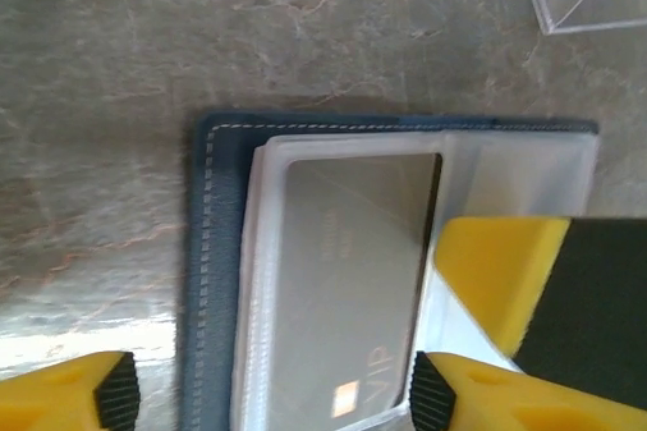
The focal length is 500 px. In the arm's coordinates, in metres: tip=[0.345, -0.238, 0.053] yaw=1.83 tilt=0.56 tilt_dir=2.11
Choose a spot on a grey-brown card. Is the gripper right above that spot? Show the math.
Grey-brown card: pixel (356, 276)
Where the gripper would land: (199, 295)
Offset right in the image: about 0.044 m
Offset up in the image: about -0.005 m, ignoring height (the point only appears above the landing spot because of the viewpoint)
Image right, in the arm's axes = (cos(yaw), sin(yaw)) = (cos(1.83), sin(1.83)) = (-0.256, 0.967)
Image up, in the arm's axes = (-sin(yaw), cos(yaw)) = (-0.967, -0.256)
Move = offset right * image right + offset up * image up = 0.044 * (-0.256, 0.967) + (-0.005) * (-0.967, -0.256) = (-0.006, 0.044) m
Target = tip + move = (0.345, -0.238) + (-0.006, 0.044) = (0.339, -0.194) m
Distance to move = sqrt((-0.006)^2 + 0.044^2) = 0.044 m
Lined up (within 0.02 m)? 0.044 >= 0.02, so no
